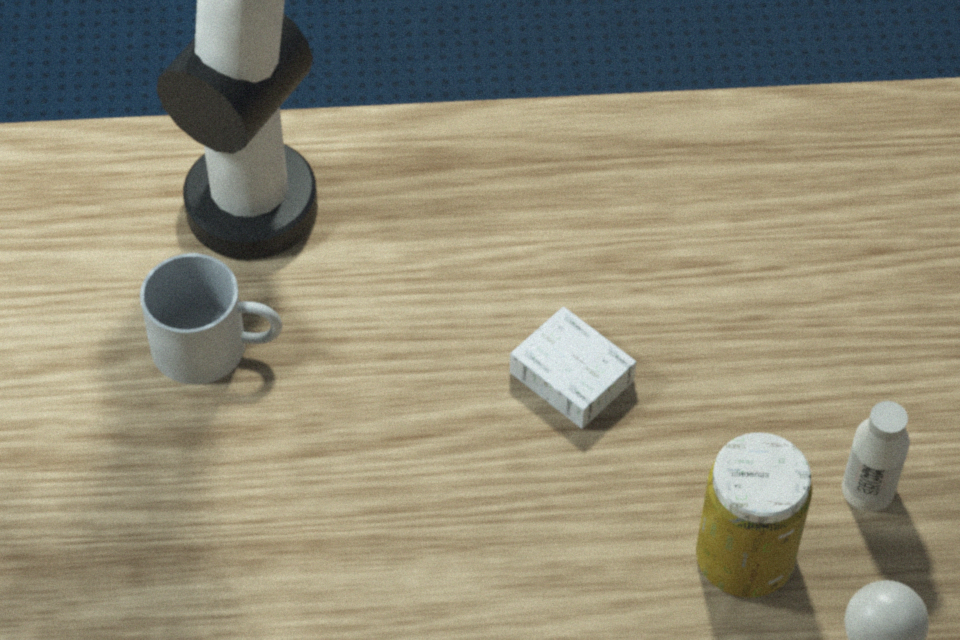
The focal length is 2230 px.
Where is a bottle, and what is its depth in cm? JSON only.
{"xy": [877, 458], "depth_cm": 182.3}
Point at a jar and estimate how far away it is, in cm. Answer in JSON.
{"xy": [753, 515], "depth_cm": 173.3}
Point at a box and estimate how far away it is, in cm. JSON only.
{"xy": [572, 367], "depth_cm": 193.4}
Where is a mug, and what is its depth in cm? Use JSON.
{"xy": [198, 319], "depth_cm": 199.3}
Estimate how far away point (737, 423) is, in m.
1.939
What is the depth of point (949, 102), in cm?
215.0
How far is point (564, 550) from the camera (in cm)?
186.6
